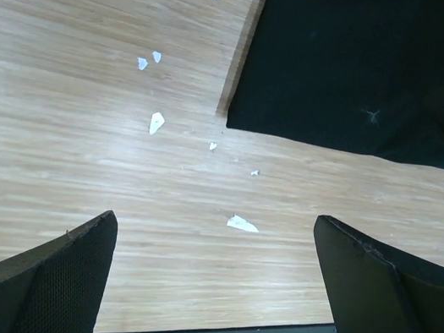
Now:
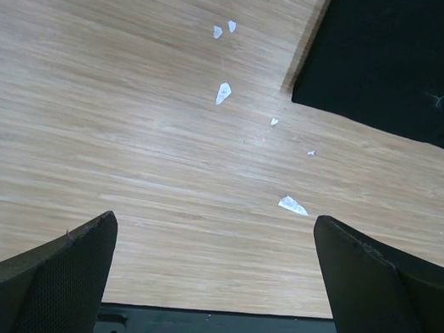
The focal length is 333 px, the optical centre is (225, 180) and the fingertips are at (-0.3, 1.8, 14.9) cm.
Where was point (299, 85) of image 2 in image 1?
[233, 110]
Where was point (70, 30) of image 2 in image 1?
out of view
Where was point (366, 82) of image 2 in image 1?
[300, 102]
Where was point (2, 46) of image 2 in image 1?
out of view
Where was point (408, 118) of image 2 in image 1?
[346, 134]
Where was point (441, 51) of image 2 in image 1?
[370, 70]
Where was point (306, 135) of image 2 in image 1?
[247, 156]
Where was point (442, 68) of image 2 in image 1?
[373, 86]
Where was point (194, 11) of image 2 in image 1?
[115, 44]
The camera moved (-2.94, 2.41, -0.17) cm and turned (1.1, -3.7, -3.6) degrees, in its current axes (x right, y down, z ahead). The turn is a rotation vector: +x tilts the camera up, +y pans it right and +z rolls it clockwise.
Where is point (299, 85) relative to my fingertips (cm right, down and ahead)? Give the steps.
In image 1: (233, 110)
Lens distortion: small
With the camera's turn undone = (233, 110) rotated by (-1.1, 3.7, 3.6) degrees = (259, 118)
Shift in x = 259 - 299 = -40 px
Pixels from centre = 259 - 225 = 34 px
Depth = (focal length × move right - pixels from centre × move ahead) / shift = (333 × (-2.94) - 34 × (-0.17)) / (-40) = (-979.02 - (-5.78)) / (-40) = -973.24 / (-40) = 24.3 cm
Right of the camera = (x - centre x) × depth / focal length = (299 - 225) × 24.3 / 333 = 5.4 cm
Down from the camera = (y - centre y) × depth / focal length = (85 - 180) × 24.3 / 333 = -6.9 cm
Offset = (right, down, depth) - fingertips = (5.4, -6.9, 24.3) - (-0.3, 1.8, 14.9) = (5.7, -8.7, 9.4) cm
Between the fingers? no
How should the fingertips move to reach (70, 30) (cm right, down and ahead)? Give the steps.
In image 1: out of view, so can't triangulate
Depth by eye ≈ 20.1 cm
Right of the camera ≈ -9.5 cm
Down from the camera ≈ -9.1 cm
Offset = (right, down, depth) - fingertips = (-9.5, -9.1, 20.1) - (-0.3, 1.8, 14.9) = (-9.2, -10.9, 5.2) cm
Between the fingers? no
